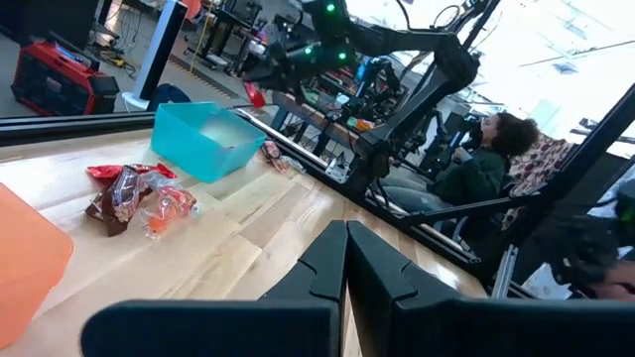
The left/right gap between the gripper fingers and the orange tub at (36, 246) measures 169 millimetres left.
Moving straight along its axis, the tool tip reaches the level of the orange tub after 58 millimetres.
